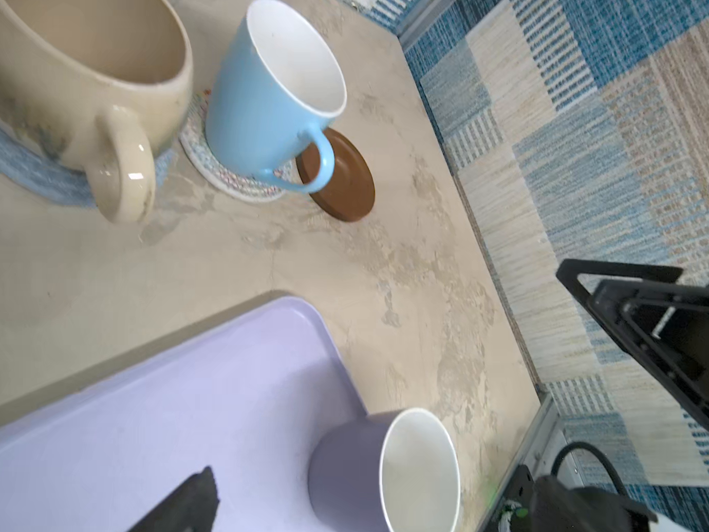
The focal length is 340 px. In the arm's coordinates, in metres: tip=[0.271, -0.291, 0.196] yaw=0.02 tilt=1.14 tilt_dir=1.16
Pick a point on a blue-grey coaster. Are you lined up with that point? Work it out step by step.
Blue-grey coaster: at (51, 180)
Spot straight below the gripper: (169, 501)
Offset right in the image ≈ -0.112 m
Offset up in the image ≈ 0.160 m
Image right, in the arm's axes = (cos(yaw), sin(yaw)) = (cos(0.02), sin(0.02)) = (1.000, 0.020)
Image up, in the arm's axes = (-sin(yaw), cos(yaw)) = (-0.020, 1.000)
Move = offset right · image right + offset up · image up = -0.112 · (1.000, 0.020) + 0.160 · (-0.020, 1.000) = (-0.115, 0.158) m
New position = tip + move = (0.271, -0.291) + (-0.115, 0.158) = (0.156, -0.133) m
Length of the move = √((-0.115)² + 0.158²) = 0.195 m
Lined up (within 0.02 m)? 0.195 ≥ 0.02, so no
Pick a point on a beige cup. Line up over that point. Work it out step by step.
Beige cup: at (79, 71)
Spot straight below the gripper: (169, 501)
Offset right in the image ≈ -0.107 m
Offset up in the image ≈ 0.158 m
Image right, in the arm's axes = (cos(yaw), sin(yaw)) = (cos(0.02), sin(0.02)) = (1.000, 0.020)
Image up, in the arm's axes = (-sin(yaw), cos(yaw)) = (-0.020, 1.000)
Move = offset right · image right + offset up · image up = -0.107 · (1.000, 0.020) + 0.158 · (-0.020, 1.000) = (-0.110, 0.156) m
New position = tip + move = (0.271, -0.291) + (-0.110, 0.156) = (0.161, -0.135) m
Length of the move = √((-0.110)² + 0.156²) = 0.191 m
Lined up before moving (within 0.02 m)? 0.191 ≥ 0.02, so no
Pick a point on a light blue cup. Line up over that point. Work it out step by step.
Light blue cup: at (277, 94)
Spot straight below the gripper: (169, 501)
Offset right in the image ≈ -0.023 m, ignoring height (the point only appears right of the landing spot because of the viewpoint)
Offset up in the image ≈ 0.220 m
Image right, in the arm's axes = (cos(yaw), sin(yaw)) = (cos(0.02), sin(0.02)) = (1.000, 0.020)
Image up, in the arm's axes = (-sin(yaw), cos(yaw)) = (-0.020, 1.000)
Move = offset right · image right + offset up · image up = -0.023 · (1.000, 0.020) + 0.220 · (-0.020, 1.000) = (-0.027, 0.220) m
New position = tip + move = (0.271, -0.291) + (-0.027, 0.220) = (0.244, -0.071) m
Length of the move = √((-0.027)² + 0.220²) = 0.222 m
Lined up before moving (within 0.02 m)? 0.222 ≥ 0.02, so no
